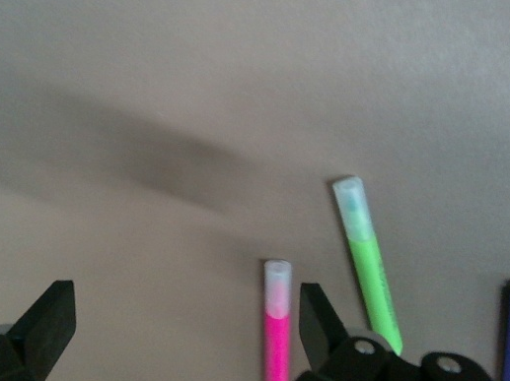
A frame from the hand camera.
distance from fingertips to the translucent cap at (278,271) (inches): 3.6
